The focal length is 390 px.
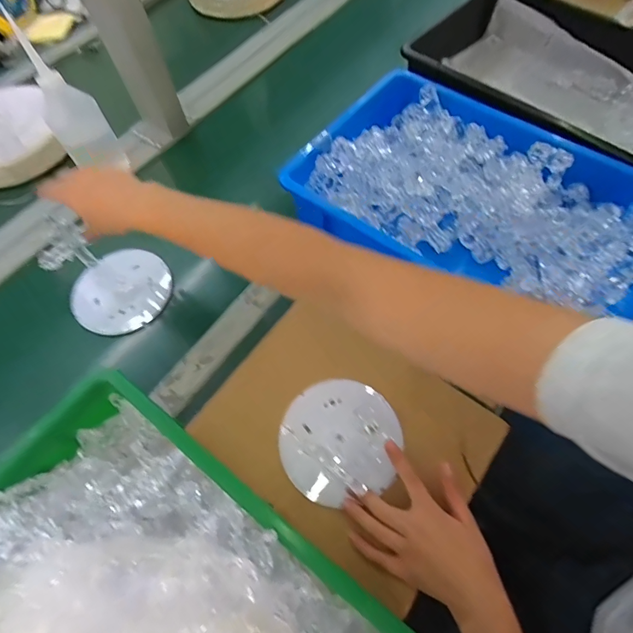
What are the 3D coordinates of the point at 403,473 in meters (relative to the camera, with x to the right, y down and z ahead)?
(0.088, 0.158, 0.393)

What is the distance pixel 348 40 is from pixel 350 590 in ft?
3.89

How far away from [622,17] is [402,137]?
586 millimetres

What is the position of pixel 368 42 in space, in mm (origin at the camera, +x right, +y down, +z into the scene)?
(136, -712, 1018)

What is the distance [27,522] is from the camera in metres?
0.34

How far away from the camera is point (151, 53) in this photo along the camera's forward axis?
0.56m

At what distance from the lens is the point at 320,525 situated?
39.3 cm

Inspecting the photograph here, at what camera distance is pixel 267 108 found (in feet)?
3.38

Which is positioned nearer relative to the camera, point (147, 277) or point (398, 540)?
point (398, 540)

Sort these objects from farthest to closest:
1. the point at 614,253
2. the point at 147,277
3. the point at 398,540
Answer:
1. the point at 147,277
2. the point at 614,253
3. the point at 398,540

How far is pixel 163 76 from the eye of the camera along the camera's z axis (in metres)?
0.59

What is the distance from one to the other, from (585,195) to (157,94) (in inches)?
24.63

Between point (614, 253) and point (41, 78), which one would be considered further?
point (41, 78)

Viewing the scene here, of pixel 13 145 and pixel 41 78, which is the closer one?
pixel 41 78

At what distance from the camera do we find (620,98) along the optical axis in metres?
0.62

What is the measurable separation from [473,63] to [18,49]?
0.94 meters

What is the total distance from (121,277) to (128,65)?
32.1 centimetres

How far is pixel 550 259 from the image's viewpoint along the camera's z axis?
0.46 metres

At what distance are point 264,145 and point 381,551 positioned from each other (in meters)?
0.97

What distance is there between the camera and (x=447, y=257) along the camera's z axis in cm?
51.7

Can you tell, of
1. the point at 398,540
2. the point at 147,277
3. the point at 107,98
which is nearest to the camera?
the point at 398,540

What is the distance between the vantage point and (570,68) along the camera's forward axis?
0.66 metres

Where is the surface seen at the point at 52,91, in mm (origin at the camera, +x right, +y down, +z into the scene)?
(-349, -298, 517)
